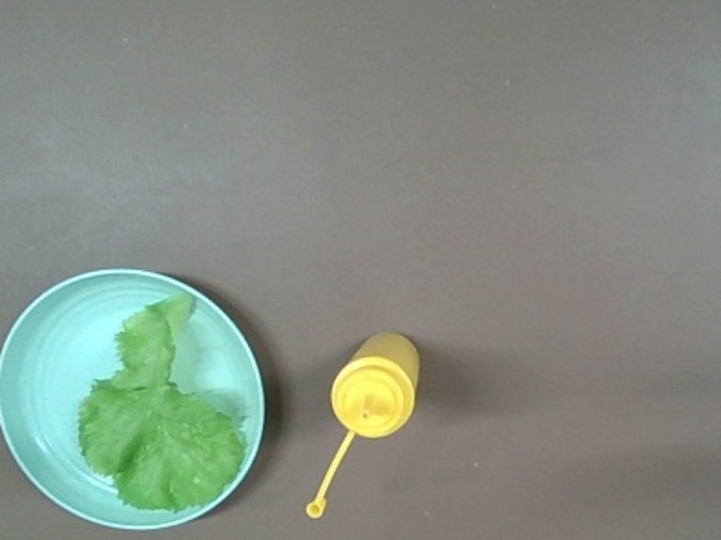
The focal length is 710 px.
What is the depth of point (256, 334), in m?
0.541
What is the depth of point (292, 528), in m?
0.567
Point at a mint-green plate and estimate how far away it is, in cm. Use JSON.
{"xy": [46, 351], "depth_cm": 53.1}
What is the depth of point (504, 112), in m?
0.516
